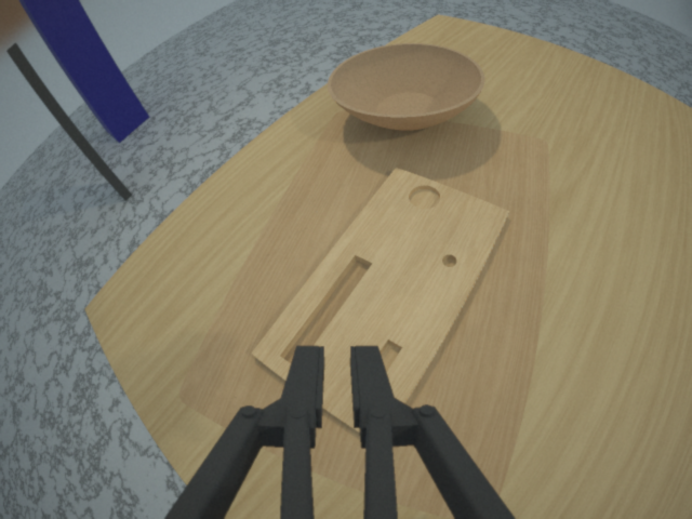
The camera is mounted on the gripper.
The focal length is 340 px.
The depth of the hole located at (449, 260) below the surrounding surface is 0.7 cm.
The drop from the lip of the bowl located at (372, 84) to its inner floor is 5.0 cm.
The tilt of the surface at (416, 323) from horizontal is 0°.
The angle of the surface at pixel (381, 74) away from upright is 45°.
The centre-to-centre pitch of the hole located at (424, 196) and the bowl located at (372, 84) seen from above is 14.9 cm.
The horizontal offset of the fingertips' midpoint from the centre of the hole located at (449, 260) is 11.9 cm.
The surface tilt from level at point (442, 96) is 38°.
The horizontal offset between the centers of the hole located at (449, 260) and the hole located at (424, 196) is 7.0 cm.
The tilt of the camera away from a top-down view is 33°.
